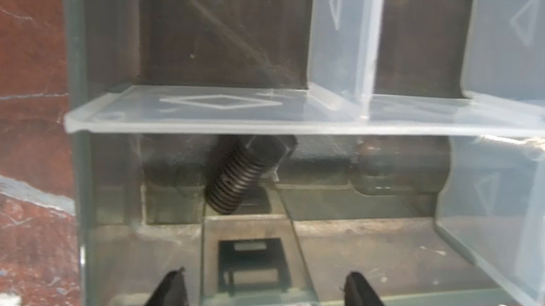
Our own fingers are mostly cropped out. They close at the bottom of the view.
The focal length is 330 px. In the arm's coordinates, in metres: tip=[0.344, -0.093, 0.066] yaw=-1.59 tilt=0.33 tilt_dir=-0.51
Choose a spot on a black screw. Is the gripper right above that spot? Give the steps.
Black screw: at (239, 176)
Going straight down, the gripper lands at: (247, 204)
Offset right in the picture ≈ -0.004 m
Offset up in the picture ≈ 0.019 m
Picture right, in the arm's axes = (cos(yaw), sin(yaw)) = (cos(-1.59), sin(-1.59)) = (-0.019, -1.000)
Picture up, in the arm's axes = (-sin(yaw), cos(yaw)) = (1.000, -0.019)
Move = offset right · picture right + offset up · picture up = -0.004 · (-0.019, -1.000) + 0.019 · (1.000, -0.019) = (0.019, 0.004) m
Target = tip + move = (0.344, -0.093) + (0.019, 0.004) = (0.363, -0.089) m
Length of the move = √(0.019² + 0.004²) = 0.019 m
Lined up (within 0.02 m)? 0.019 < 0.02, so yes
